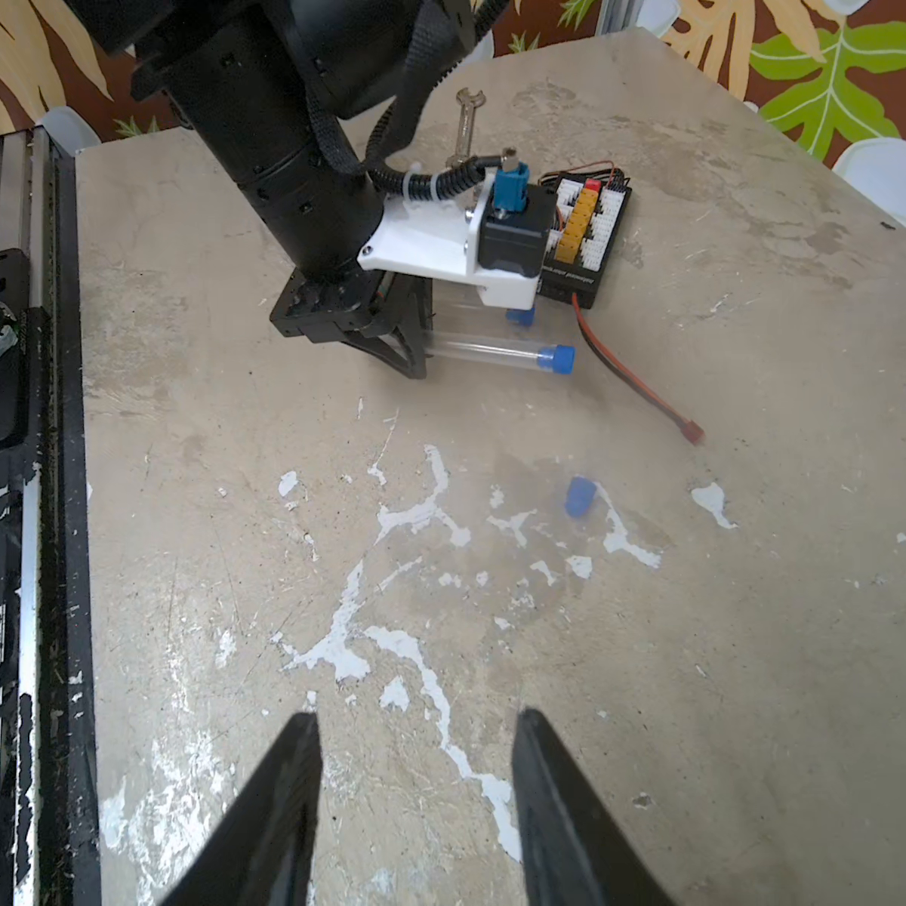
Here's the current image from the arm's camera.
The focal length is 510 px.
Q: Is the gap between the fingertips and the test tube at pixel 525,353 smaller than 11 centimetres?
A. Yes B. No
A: B
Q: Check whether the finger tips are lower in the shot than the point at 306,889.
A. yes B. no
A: B
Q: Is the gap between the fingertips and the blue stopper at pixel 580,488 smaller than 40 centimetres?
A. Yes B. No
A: A
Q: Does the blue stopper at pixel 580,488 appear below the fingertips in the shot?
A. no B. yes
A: A
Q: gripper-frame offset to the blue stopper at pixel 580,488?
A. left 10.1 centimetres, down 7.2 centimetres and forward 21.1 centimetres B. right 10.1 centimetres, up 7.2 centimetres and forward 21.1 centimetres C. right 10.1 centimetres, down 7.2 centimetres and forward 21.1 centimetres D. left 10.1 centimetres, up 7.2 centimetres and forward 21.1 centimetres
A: C
